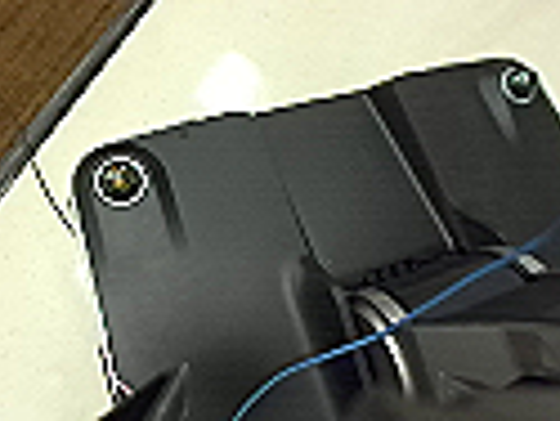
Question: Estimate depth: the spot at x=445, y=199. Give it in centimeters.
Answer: 52.7 cm

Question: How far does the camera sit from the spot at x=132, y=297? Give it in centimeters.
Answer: 39.2 cm

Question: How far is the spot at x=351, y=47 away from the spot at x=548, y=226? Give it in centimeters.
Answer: 54.6 cm

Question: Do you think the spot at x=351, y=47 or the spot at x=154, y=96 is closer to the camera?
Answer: the spot at x=154, y=96

